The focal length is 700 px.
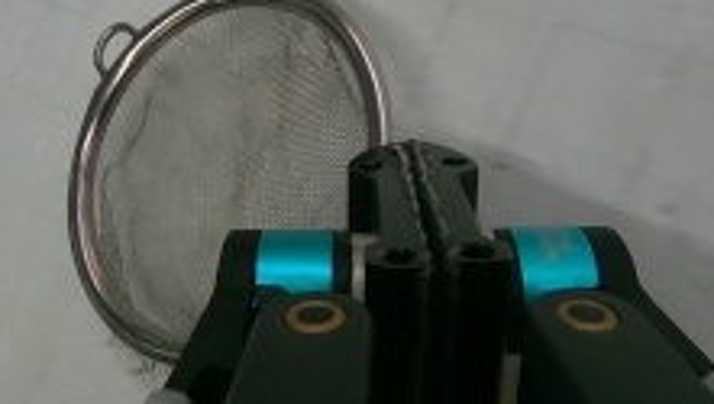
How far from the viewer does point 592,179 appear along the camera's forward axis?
0.10 meters

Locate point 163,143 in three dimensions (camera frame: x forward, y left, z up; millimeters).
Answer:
(149, 42, 13)

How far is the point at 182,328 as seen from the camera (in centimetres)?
12.7

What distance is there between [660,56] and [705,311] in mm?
36

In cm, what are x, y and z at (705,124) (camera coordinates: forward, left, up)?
(9.6, -4.7, 1.1)

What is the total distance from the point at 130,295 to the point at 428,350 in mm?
89

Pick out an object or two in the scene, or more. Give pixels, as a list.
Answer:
- mesh bowl (231, 143)

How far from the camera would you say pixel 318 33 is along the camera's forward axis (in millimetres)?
131

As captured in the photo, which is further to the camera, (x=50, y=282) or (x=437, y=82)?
(x=50, y=282)

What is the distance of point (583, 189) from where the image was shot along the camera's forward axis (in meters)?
0.10

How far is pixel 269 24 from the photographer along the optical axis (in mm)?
140

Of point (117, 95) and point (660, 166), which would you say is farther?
point (117, 95)

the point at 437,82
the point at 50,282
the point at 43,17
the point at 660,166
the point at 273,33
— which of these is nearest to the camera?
the point at 660,166

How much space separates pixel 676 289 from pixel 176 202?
3.72 inches

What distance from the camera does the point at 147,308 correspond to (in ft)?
0.46

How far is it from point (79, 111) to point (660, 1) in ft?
0.42

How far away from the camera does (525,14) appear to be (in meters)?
0.11

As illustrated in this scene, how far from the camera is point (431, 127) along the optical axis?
4.61 inches
